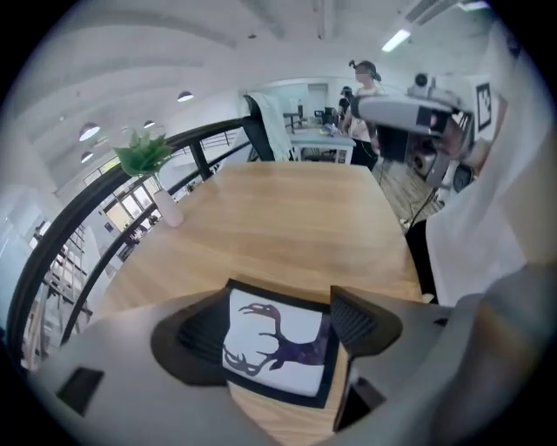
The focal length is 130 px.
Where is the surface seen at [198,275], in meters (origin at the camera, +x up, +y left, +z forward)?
(-0.113, 0.172, 0.246)

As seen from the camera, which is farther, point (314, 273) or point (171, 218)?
point (171, 218)

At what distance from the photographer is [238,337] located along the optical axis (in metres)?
0.16

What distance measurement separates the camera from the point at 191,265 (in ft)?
0.87

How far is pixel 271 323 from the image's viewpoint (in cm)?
17.2

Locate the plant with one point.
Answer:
[148, 162]

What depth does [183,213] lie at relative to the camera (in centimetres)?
41.9

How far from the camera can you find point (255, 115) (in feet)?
2.26

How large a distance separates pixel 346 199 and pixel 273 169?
1.192ft

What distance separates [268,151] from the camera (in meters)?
0.83

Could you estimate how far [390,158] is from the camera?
130mm

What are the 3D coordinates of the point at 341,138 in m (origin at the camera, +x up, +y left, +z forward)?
(0.810, -0.601, 1.064)

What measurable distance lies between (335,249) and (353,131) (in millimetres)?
1464

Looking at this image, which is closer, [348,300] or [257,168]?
[348,300]

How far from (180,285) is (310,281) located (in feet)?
0.89

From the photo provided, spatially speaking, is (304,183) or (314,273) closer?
(314,273)

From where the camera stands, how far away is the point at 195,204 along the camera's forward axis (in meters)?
0.45

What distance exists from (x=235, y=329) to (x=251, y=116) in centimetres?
97.2
